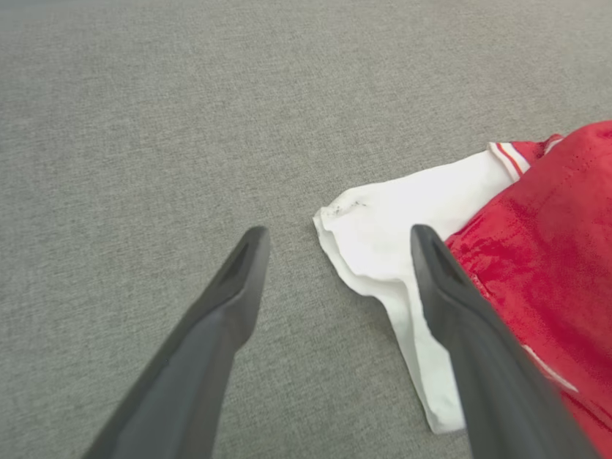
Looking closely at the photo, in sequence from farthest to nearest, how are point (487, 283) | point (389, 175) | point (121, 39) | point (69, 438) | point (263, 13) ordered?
point (263, 13), point (121, 39), point (389, 175), point (487, 283), point (69, 438)

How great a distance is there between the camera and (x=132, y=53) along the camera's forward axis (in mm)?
228

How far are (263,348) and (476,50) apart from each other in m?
0.272

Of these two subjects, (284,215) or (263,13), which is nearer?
(284,215)

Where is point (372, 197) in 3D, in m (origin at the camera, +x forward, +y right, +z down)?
(0.189, 0.036, -0.017)

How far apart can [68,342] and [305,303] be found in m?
0.099

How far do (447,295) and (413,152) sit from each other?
0.497ft

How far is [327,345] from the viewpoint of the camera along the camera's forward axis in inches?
6.35

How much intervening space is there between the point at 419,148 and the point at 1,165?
22.6cm

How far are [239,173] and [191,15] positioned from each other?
0.151 metres

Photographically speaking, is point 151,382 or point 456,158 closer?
point 151,382

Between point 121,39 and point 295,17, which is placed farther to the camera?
point 295,17

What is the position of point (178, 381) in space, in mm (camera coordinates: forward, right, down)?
(65, -22, 27)

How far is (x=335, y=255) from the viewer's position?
0.174 metres

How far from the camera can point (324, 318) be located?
0.543 feet

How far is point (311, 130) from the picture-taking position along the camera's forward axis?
21.0 cm

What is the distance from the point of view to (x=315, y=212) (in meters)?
0.187

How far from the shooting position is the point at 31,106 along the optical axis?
20.0cm

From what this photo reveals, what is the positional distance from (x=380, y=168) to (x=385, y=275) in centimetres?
6.8

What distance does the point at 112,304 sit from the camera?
0.520ft

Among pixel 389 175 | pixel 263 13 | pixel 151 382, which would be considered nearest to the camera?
pixel 151 382

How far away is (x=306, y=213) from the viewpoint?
18.6cm

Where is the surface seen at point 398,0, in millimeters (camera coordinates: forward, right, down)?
(301, 82, -204)
